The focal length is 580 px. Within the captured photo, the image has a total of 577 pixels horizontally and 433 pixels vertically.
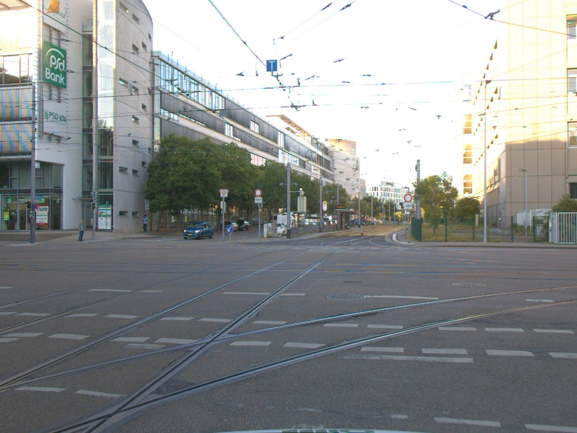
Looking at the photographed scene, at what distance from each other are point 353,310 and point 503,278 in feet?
25.4

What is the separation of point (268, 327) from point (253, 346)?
143cm

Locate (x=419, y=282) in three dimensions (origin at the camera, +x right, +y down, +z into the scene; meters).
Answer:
(3.46, 1.66, 15.32)

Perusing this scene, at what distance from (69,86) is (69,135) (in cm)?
485

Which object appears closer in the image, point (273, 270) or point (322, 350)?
point (322, 350)

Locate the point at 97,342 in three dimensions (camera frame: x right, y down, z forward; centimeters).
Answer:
(-250, 157, 767)

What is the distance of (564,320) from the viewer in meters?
9.27

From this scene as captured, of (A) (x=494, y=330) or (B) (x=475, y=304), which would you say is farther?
(B) (x=475, y=304)

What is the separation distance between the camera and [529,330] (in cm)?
848

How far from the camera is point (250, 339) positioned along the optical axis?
26.0 feet

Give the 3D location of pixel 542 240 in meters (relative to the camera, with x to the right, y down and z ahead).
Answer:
(17.54, 1.56, 39.94)

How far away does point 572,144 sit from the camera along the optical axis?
57091mm

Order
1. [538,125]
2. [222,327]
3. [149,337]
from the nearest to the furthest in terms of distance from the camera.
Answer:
1. [149,337]
2. [222,327]
3. [538,125]

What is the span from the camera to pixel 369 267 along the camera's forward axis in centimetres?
2100

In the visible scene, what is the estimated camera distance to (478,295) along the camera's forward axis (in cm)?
1260

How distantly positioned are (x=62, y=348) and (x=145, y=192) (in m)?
57.0

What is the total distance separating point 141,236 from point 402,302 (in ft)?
168

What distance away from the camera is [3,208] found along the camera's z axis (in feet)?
195

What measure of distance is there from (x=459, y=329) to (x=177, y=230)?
69.3 metres

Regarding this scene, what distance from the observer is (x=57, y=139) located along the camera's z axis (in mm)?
57899

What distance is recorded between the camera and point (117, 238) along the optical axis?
2146 inches

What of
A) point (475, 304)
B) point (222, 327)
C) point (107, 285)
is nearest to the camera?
point (222, 327)
